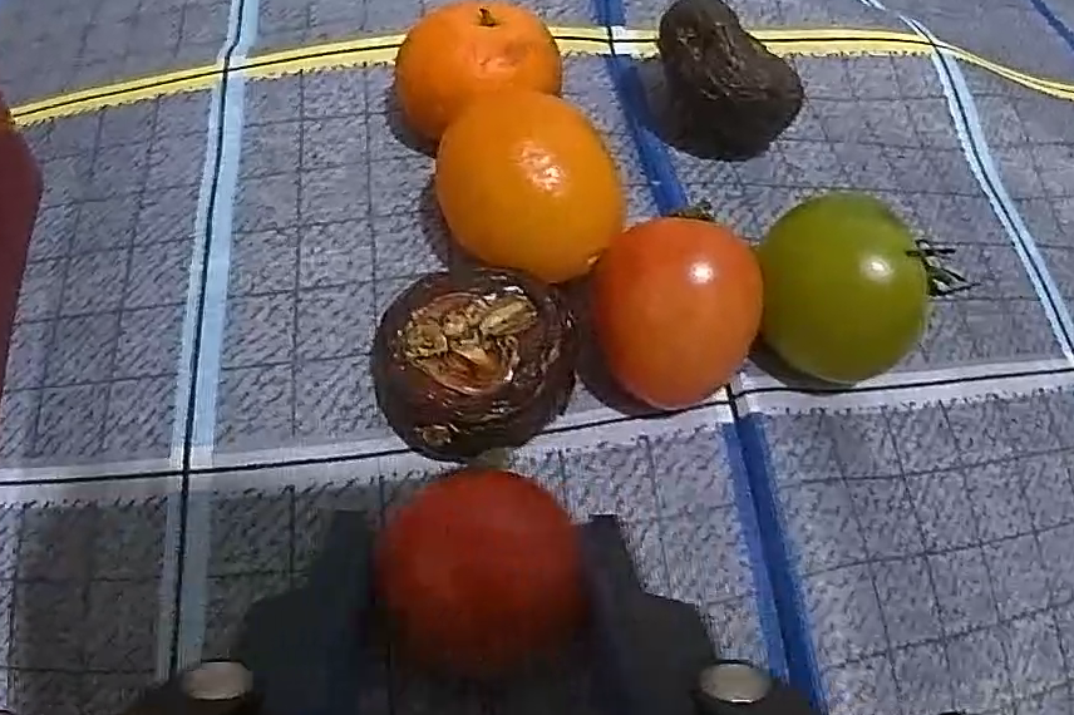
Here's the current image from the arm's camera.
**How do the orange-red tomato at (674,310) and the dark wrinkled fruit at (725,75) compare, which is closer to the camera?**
The orange-red tomato sits closer.

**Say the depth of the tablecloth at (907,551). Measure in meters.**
Looks like 0.124 m.

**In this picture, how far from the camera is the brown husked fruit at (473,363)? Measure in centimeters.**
About 12.4 cm.

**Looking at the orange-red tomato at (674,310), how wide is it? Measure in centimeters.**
Roughly 3.0 cm.

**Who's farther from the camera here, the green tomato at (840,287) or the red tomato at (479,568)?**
I'd go with the green tomato.

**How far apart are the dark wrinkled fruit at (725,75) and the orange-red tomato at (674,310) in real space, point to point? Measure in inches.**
Estimated: 2.7 in.

